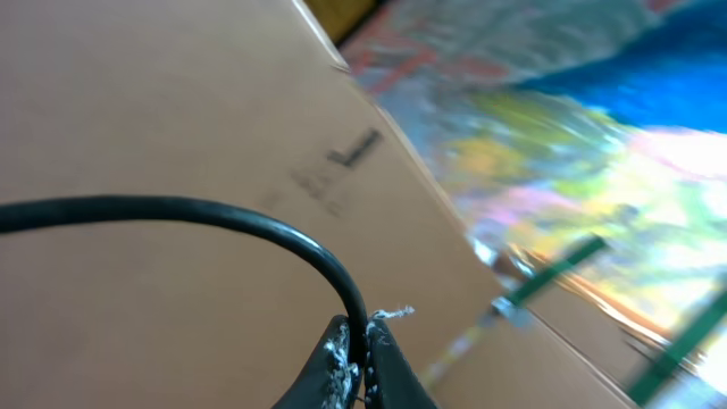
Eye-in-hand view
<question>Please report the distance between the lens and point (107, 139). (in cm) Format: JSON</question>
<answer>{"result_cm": 34.7}</answer>
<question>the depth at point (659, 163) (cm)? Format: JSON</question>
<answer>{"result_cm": 85.0}</answer>
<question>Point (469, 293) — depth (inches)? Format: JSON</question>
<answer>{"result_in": 31.2}</answer>
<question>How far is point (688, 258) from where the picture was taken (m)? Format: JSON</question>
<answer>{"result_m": 0.743}</answer>
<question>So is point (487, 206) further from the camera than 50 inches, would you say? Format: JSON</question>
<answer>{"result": false}</answer>
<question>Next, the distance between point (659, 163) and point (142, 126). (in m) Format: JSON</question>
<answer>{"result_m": 1.029}</answer>
